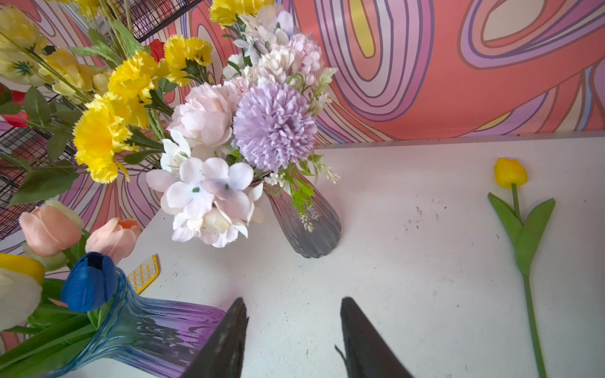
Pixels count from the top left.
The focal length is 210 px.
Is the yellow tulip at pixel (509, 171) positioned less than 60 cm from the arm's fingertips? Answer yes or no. yes
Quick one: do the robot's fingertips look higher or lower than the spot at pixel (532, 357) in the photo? higher
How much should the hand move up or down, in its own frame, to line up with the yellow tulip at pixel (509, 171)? down by 3.5 cm
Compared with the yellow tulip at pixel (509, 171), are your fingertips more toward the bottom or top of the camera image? bottom
